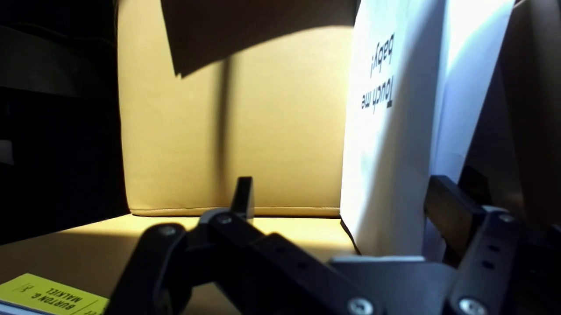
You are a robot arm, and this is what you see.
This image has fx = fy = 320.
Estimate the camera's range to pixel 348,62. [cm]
Pixel 348,62 sits about 37.5 centimetres away.
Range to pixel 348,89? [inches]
That's 14.9 inches.
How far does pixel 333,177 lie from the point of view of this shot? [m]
Approximately 0.404 metres.
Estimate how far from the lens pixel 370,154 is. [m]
Roughly 0.251 metres.
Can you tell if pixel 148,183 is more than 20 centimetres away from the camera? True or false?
True
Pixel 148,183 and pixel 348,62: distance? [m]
Roughly 0.337 metres.
